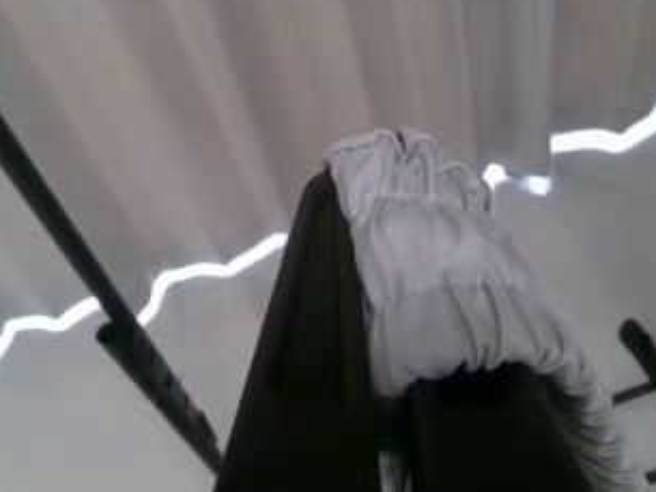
[request] How far away from the viewer does pixel x=239, y=20 sit? [feet] Tell me briefly.
[reply] 4.0 feet or so.
[request] Estimate depth: pixel x=328, y=16. [feet] Tell me briefly.
[reply] It's about 4.1 feet away.
[request] What's the range from the camera to pixel x=20, y=316? [feet] Tell me briefly.
[reply] Depth: 5.3 feet.
[request] For this image, determine the depth of pixel x=54, y=426. [feet] Tell me briefly.
[reply] I'd say 4.9 feet.
[request] Say the depth of pixel x=18, y=439. [feet] Tell me briefly.
[reply] Approximately 4.9 feet.
[request] Give the depth of pixel x=480, y=149 relative to the camera. [feet] Tell me briefly.
[reply] About 5.1 feet from the camera.
